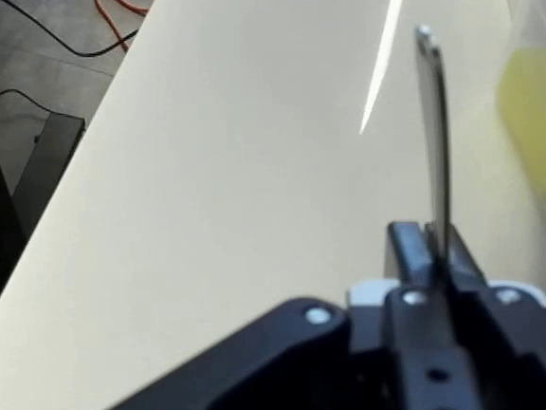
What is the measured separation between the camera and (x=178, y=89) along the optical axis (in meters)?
0.307

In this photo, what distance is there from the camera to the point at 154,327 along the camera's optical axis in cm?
24.8

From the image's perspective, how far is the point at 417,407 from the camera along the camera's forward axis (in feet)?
0.298

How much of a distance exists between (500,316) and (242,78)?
21.6cm

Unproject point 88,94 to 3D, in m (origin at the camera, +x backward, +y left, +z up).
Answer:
(-1.373, 0.362, 0.218)

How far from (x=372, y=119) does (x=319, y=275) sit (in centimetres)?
8.4

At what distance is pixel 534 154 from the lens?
11.60 inches

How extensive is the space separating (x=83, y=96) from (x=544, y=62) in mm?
1203

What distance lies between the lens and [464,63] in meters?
0.339

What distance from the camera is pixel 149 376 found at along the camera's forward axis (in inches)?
9.40

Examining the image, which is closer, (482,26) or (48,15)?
(482,26)

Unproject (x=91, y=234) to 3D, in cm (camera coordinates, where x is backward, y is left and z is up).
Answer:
(-26.3, 6.8, -1.1)

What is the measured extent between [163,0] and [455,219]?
17.2 cm

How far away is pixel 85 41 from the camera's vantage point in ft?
4.731

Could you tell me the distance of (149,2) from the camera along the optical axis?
152.5 centimetres

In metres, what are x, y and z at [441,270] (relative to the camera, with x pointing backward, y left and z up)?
(-0.144, -0.035, -0.013)

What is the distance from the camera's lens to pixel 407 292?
5.08 inches

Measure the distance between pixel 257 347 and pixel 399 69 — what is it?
24.5cm

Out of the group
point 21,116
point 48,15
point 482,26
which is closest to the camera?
point 482,26

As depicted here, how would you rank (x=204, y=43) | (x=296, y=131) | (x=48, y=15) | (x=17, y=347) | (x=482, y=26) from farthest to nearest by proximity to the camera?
1. (x=48, y=15)
2. (x=482, y=26)
3. (x=204, y=43)
4. (x=296, y=131)
5. (x=17, y=347)

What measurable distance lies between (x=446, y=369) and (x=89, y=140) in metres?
0.218

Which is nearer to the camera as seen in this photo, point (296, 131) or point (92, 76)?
point (296, 131)

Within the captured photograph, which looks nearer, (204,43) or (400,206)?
(400,206)
